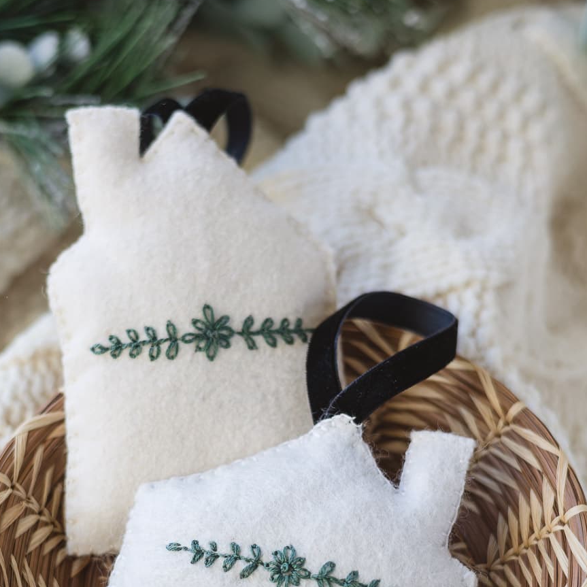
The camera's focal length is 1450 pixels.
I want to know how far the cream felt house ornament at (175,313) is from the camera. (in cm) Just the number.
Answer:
35.6
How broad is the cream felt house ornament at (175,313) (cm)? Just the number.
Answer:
6.5
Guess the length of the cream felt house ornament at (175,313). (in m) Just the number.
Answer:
0.110
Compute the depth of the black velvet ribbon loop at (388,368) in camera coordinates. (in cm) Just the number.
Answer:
35.0
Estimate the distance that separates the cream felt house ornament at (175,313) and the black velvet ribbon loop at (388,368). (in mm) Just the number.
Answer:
54
